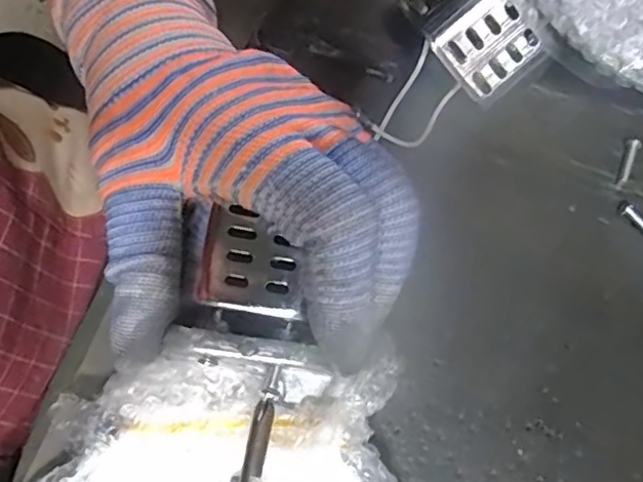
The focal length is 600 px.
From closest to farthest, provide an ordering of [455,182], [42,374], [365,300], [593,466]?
[365,300] → [593,466] → [455,182] → [42,374]

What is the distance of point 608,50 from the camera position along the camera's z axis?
0.20m

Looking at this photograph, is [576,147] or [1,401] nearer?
[576,147]

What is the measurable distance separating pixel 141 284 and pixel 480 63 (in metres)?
0.14

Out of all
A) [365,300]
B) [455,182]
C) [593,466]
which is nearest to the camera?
[365,300]

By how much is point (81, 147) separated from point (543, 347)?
280 millimetres

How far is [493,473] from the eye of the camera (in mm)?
207

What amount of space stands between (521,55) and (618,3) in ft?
0.14

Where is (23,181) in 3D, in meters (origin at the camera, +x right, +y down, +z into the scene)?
(-0.153, -0.031, 0.302)

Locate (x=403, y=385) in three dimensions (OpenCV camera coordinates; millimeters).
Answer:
(29, 51, 215)

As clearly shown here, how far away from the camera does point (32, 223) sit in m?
0.30

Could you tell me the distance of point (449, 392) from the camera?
0.22 meters

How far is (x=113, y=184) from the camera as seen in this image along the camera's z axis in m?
0.18

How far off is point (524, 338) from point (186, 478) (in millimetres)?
129

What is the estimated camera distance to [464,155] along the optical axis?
0.25 meters

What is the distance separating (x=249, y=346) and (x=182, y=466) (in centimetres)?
4.2

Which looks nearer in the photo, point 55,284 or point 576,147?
point 576,147

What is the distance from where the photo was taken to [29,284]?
0.30 m

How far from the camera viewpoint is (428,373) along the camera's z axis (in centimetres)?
21.7

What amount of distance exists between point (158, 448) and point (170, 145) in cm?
9.0

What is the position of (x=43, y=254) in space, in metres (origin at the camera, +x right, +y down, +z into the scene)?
(-0.147, 0.007, 0.311)

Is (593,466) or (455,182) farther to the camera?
(455,182)

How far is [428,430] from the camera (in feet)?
0.69
